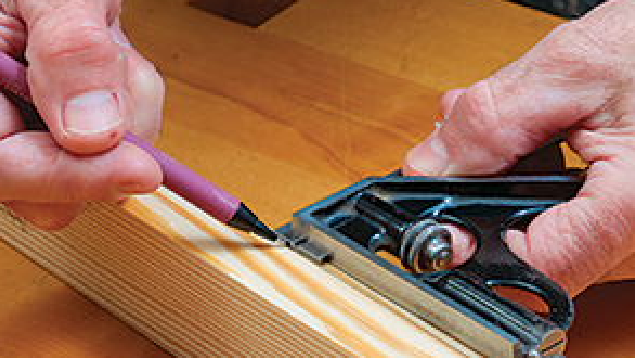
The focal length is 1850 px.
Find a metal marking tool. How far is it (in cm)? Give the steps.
Location: (423, 259)
Edges: (321, 200), (573, 313)
Apparent size = √((573 - 321)² + (313 - 200)²) = 276 px
True size ≈ 8.0 cm
Distance from the camera = focal length · true size / apparent size = 1850 · 8.0 / 276 = 53.6 cm
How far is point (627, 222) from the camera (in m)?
0.55
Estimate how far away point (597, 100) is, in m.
0.57
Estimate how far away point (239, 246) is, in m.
0.55
